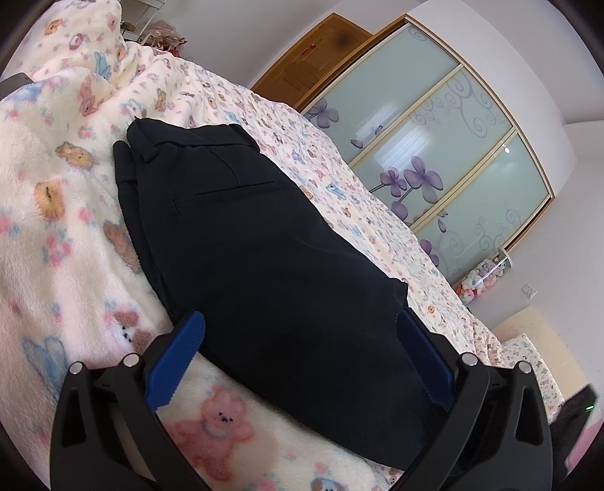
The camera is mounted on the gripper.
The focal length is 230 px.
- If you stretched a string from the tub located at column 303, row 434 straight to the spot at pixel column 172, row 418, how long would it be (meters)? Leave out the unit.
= Tub not visible
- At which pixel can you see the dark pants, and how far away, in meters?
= column 264, row 246, 0.16 metres
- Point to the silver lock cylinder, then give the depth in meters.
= No silver lock cylinder visible
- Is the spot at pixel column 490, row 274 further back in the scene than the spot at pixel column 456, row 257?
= No
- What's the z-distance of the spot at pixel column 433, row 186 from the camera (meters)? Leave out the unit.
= 1.91
